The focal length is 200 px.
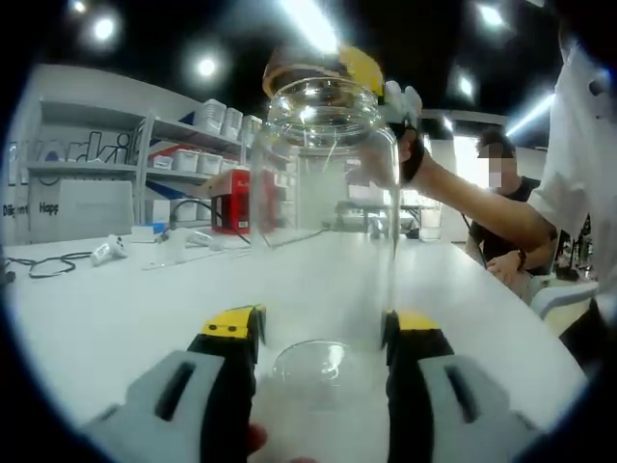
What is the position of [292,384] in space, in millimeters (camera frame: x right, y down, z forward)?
(-14, 87, 90)

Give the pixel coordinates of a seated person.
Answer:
(492, 238)

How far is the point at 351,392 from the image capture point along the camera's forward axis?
89 mm

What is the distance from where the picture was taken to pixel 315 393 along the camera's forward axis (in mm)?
87

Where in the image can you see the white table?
(116, 309)

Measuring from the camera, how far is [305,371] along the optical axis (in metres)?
0.09

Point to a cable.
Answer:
[53,262]

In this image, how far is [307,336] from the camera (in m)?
0.15

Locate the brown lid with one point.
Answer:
[287, 77]

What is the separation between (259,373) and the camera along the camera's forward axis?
104mm

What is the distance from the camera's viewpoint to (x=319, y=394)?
8.6 cm

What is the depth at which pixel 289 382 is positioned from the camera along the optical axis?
0.09 m

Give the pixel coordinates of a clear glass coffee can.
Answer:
(328, 193)

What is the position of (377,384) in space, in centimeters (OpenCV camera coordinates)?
(3.7, 9.4, 9.3)

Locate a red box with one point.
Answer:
[236, 201]

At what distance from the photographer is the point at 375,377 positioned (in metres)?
0.10
